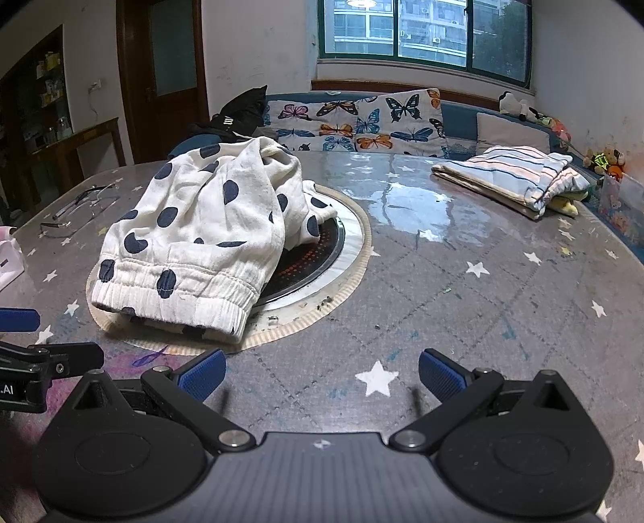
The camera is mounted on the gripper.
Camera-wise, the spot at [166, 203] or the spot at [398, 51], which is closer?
The spot at [166, 203].
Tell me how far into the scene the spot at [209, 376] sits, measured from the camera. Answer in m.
0.11 meters.
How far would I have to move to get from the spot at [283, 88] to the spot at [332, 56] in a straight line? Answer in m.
0.79 meters.
